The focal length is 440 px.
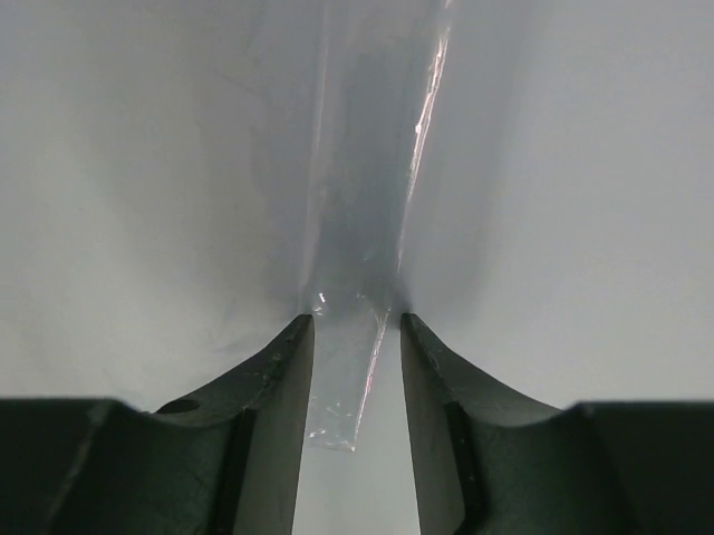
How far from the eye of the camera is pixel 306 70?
0.106 meters

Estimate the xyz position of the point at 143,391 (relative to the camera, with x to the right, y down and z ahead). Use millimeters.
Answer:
(-89, 53, 179)

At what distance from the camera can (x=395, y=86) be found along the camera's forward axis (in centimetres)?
10.6

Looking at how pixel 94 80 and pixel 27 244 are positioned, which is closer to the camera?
pixel 94 80

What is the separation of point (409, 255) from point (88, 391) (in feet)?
0.487

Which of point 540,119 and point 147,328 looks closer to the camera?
point 540,119

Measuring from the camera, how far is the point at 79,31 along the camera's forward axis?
4.08 inches

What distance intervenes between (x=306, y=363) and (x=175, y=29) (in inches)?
3.60

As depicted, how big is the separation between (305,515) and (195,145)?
0.196 m

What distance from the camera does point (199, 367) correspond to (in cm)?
16.8

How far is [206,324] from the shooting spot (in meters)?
0.155

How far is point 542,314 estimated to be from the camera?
14.4 cm

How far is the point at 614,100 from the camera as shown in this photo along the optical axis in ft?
0.346

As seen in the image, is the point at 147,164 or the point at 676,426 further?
the point at 147,164

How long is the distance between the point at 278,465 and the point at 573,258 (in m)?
0.102

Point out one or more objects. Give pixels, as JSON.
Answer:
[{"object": "clear zip-top bag", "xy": [351, 379]}]

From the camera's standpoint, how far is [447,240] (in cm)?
13.0

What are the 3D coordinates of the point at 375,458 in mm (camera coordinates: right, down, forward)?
(8, 88, 196)
